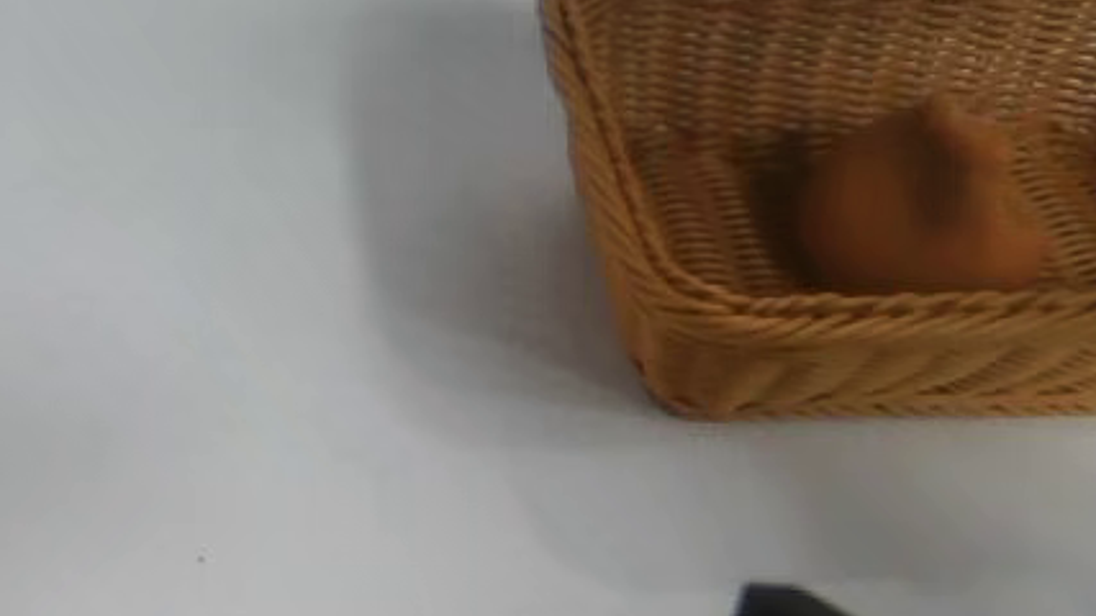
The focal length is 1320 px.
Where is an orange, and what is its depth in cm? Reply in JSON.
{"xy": [915, 196], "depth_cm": 41.7}
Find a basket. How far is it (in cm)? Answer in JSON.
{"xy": [879, 360], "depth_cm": 37.1}
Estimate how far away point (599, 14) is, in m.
0.47
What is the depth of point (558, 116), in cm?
50.7
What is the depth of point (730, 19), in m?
0.49
